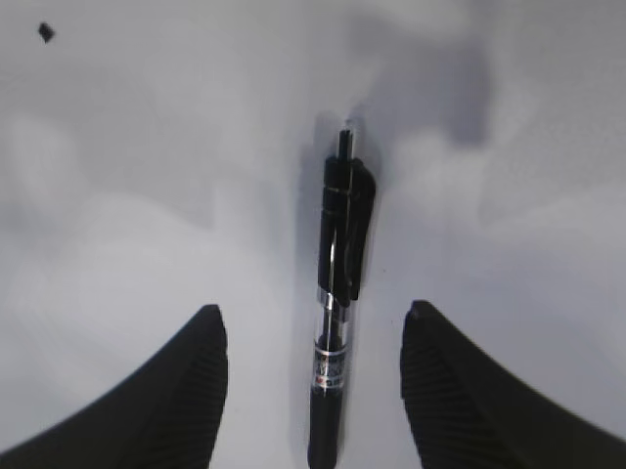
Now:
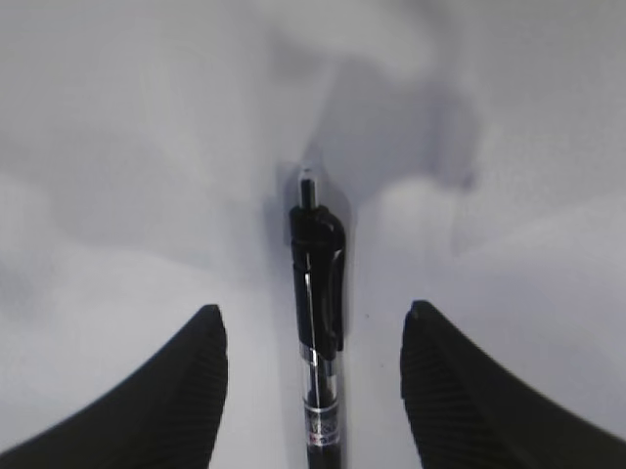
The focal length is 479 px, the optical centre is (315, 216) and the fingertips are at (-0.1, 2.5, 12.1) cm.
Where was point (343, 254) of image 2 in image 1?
[371, 207]
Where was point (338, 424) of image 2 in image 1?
[344, 370]
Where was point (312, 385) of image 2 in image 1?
[324, 328]
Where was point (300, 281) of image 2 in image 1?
[326, 228]
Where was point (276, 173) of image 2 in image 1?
[315, 123]
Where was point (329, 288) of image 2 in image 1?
[353, 238]
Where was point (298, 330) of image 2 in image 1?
[318, 274]
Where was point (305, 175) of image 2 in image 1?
[346, 126]
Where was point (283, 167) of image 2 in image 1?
[323, 118]
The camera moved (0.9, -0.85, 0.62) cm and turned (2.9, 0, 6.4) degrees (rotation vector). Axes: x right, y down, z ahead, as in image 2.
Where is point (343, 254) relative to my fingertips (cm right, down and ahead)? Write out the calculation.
Same point in image 1: (371, 207)
Lens distortion: small
Without the rotation = (371, 207) rotated by (-2.9, 0, -6.4) degrees = (371, 225)
Disparity in y = 225 - 254 = -29 px
Pixels from centre = 225 - 216 = 9 px
Depth = (focal length · move down - pixels from centre · move ahead) / disparity = (479 · (-0.85) - 9 · 0.62) / (-29) = (-407.15 - 5.58) / (-29) = -412.73 / (-29) = 14.2 cm
Right of the camera = (x - centre x) · depth / focal length = (343 - 315) · 14.2 / 479 = 0.8 cm
Down from the camera = (y - centre y) · depth / focal length = (254 - 216) · 14.2 / 479 = 1.1 cm
Offset = (right, down, depth) - fingertips = (0.8, 1.1, 14.2) - (-0.1, 2.5, 12.1) = (0.9, -1.4, 2.1) cm
If I closed now, would that point be between the fingertips? no
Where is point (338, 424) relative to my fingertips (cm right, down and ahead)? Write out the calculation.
Same point in image 1: (344, 370)
Lens distortion: small
Without the rotation = (344, 370) rotated by (-2.9, 0, -6.4) degrees = (363, 393)
Disparity in y = 393 - 424 = -31 px
Pixels from centre = 393 - 216 = 177 px
Depth = (focal length · move down - pixels from centre · move ahead) / disparity = (479 · (-0.85) - 177 · 0.62) / (-31) = (-407.15 - 109.74) / (-31) = -516.89 / (-31) = 16.7 cm
Right of the camera = (x - centre x) · depth / focal length = (338 - 315) · 16.7 / 479 = 0.8 cm
Down from the camera = (y - centre y) · depth / focal length = (424 - 216) · 16.7 / 479 = 7.3 cm
Offset = (right, down, depth) - fingertips = (0.8, 7.3, 16.7) - (-0.1, 2.5, 12.1) = (0.9, 4.8, 4.6) cm
If I closed now, would that point be between the fingertips? no
